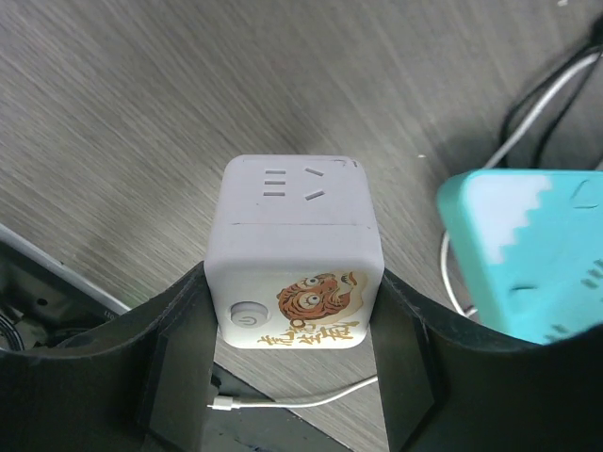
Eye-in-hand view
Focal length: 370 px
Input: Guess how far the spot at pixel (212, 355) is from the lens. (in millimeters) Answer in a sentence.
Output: Seen from the camera, the spot at pixel (212, 355) lies at a depth of 137 millimeters.
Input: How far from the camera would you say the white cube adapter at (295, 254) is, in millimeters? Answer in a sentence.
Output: The estimated depth of the white cube adapter at (295, 254) from the camera is 111 millimeters.
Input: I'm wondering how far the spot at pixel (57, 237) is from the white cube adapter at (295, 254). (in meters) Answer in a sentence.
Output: Measured point to point, the white cube adapter at (295, 254) and the spot at pixel (57, 237) are 0.188 meters apart.
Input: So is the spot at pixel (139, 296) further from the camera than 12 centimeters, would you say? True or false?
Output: true
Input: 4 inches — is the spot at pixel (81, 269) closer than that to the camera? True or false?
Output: false
